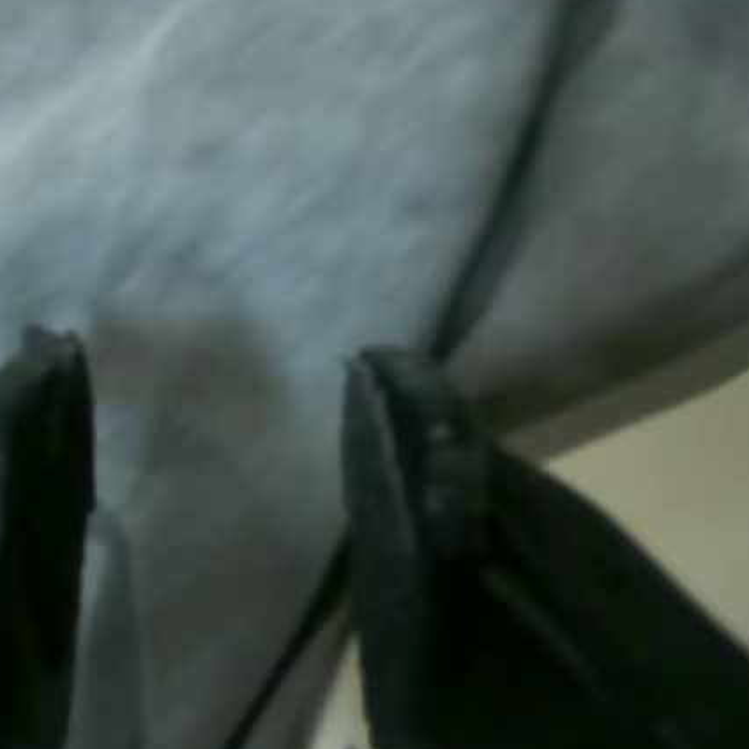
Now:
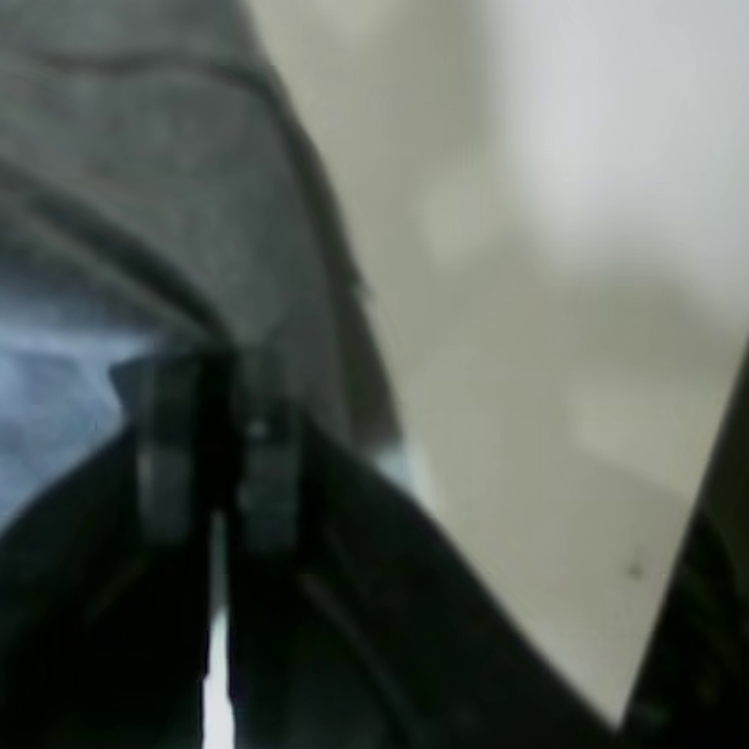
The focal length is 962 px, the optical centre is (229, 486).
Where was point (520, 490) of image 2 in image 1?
out of view
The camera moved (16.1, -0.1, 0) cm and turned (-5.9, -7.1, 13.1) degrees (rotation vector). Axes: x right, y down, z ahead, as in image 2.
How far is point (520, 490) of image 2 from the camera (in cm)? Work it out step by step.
Same point in image 1: out of view, so can't triangulate
Depth by eye ~ 16.2 cm
